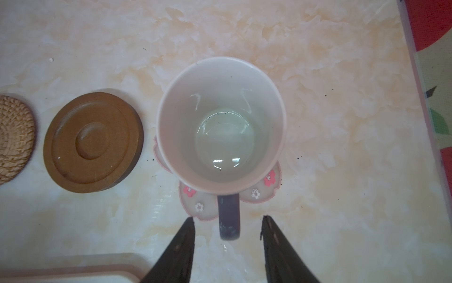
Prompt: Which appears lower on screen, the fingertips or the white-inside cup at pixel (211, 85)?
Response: the fingertips

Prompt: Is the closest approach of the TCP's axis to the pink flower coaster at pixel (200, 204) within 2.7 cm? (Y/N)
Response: N

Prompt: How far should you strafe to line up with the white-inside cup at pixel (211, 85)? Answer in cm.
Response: left 1.4 cm

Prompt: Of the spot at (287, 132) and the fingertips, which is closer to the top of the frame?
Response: the spot at (287, 132)

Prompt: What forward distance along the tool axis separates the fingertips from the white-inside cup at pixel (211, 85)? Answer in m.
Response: 0.073 m

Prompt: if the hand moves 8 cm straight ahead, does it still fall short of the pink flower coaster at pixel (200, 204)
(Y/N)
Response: N

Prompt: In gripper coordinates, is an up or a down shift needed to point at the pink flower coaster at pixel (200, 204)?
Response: down

